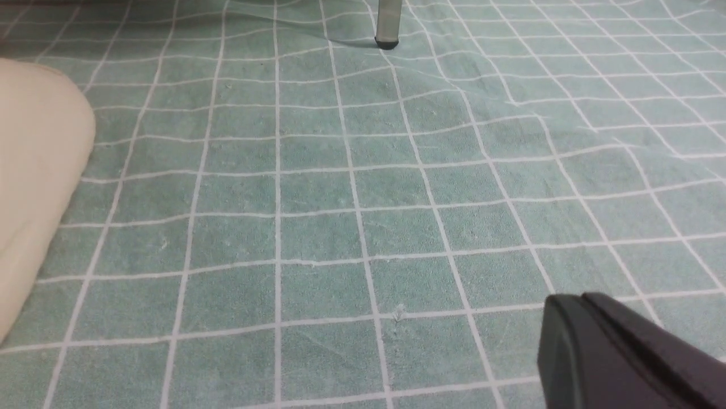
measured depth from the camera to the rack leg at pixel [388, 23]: 0.46 metres
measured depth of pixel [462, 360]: 0.24 metres
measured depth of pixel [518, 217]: 0.31 metres
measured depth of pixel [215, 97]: 0.39 metres
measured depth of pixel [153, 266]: 0.28 metres
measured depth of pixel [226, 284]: 0.27 metres
